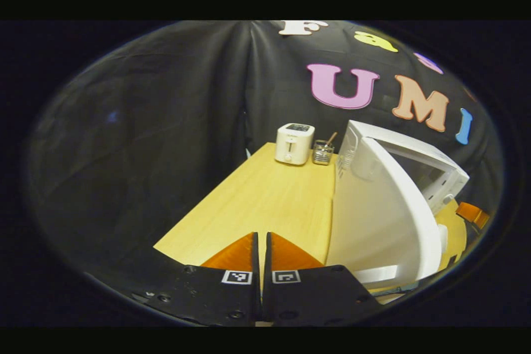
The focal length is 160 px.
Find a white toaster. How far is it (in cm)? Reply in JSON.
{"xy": [294, 143], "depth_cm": 56.8}
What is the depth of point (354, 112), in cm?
58.9
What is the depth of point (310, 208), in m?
0.432
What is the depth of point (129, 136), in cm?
33.9
